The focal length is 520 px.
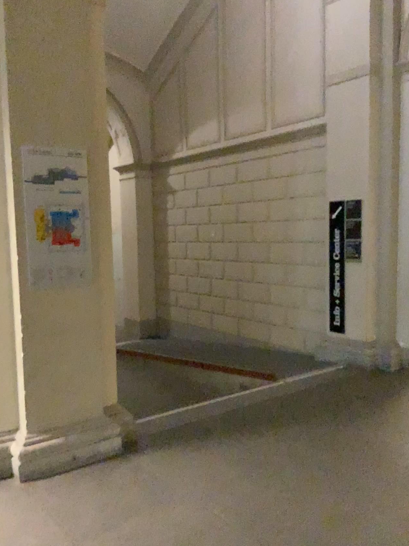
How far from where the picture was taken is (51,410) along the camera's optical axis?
342 cm

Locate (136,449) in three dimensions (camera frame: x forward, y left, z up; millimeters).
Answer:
(3661, 478, -1236)

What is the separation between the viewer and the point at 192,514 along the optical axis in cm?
282

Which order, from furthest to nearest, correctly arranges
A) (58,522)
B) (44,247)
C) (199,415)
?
(199,415), (44,247), (58,522)

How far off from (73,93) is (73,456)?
2.36 metres

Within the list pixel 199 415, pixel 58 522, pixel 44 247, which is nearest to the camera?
pixel 58 522

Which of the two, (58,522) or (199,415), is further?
(199,415)

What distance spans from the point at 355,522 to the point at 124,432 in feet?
5.37

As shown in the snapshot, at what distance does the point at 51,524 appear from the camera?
2.75 meters

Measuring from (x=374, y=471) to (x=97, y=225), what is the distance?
7.85ft

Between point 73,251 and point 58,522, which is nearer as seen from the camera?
point 58,522

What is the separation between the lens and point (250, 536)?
103 inches

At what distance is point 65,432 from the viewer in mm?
3437

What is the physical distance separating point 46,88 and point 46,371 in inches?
70.6

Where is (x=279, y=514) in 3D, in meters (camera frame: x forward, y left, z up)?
(2.81, -0.41, -1.30)

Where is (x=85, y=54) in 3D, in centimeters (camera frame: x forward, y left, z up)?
(344, 78, 142)

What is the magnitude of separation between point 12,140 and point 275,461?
2630mm

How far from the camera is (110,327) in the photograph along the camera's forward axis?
3617 millimetres

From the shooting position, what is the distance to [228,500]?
2.97m

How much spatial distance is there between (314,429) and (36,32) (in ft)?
10.9

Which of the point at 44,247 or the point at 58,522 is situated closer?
the point at 58,522

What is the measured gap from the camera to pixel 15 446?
10.7 feet

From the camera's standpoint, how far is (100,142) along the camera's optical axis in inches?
139
